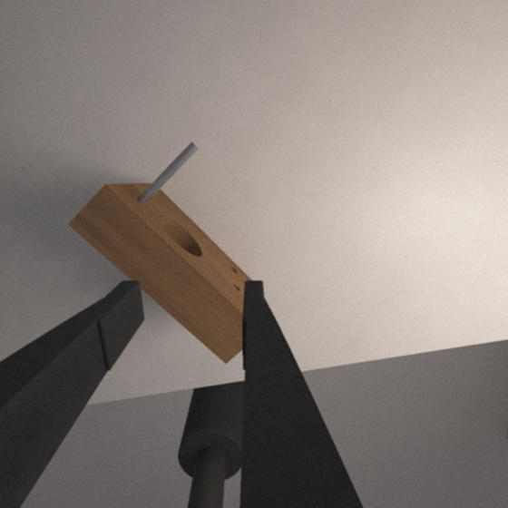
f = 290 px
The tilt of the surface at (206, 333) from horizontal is 0 degrees.
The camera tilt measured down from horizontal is 76 degrees.
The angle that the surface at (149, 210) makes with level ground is 90 degrees.
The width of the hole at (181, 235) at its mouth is 0.05 metres.
